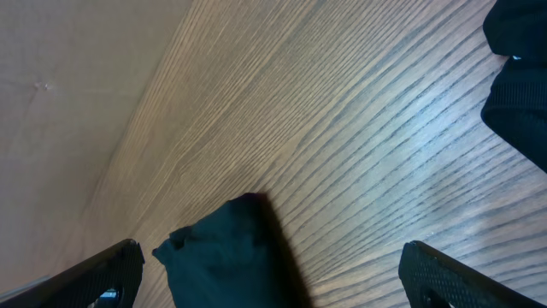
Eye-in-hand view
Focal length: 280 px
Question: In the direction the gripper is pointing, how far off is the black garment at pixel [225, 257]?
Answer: 0.137 metres or so.

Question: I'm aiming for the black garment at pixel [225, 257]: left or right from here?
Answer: It's left for the black garment at pixel [225, 257].

